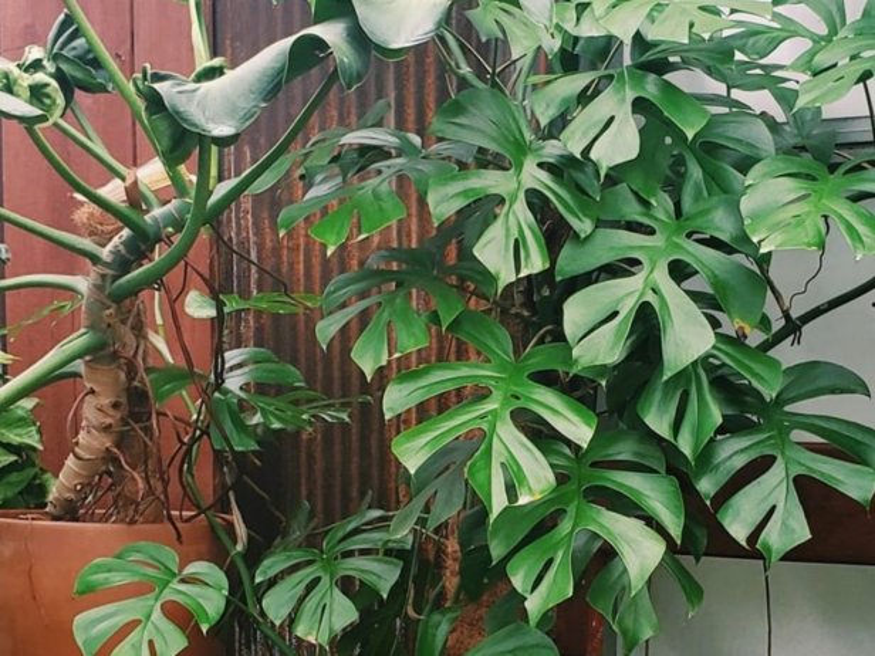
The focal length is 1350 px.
Input: The surface at (x=779, y=202) further away than the surface at (x=325, y=469)? Yes or no?
Output: no
Input: Using depth, how far is the green plant stem seen at (x=183, y=236) from the thick woody trunk seen at (x=112, y=413) in m?
Output: 0.35 meters
Input: If you measured from the camera, would the surface at (x=333, y=476) or the surface at (x=818, y=385) be closer?
Output: the surface at (x=818, y=385)
Input: Distance, the surface at (x=779, y=202) to the surface at (x=333, y=476) in m?
Output: 1.09 meters
